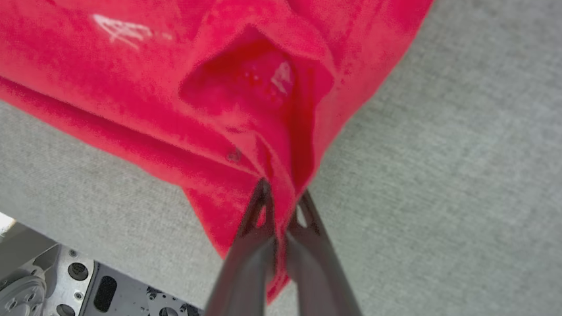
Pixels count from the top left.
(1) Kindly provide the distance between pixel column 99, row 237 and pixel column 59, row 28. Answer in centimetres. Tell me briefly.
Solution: The distance from pixel column 99, row 237 to pixel column 59, row 28 is 8.8 cm.
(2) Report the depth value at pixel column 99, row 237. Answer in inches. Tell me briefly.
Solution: Relative to the camera, pixel column 99, row 237 sits at a depth of 5.6 in.
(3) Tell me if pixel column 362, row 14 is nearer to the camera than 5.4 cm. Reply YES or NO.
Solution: NO
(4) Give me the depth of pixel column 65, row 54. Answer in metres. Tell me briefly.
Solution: Pixel column 65, row 54 appears at a camera distance of 0.106 m.
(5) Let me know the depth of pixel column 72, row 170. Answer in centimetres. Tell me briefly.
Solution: Looking through the camera, pixel column 72, row 170 is about 13.1 cm away.
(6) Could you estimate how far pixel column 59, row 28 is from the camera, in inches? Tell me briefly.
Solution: The z-distance from the camera to pixel column 59, row 28 is 4.1 in.
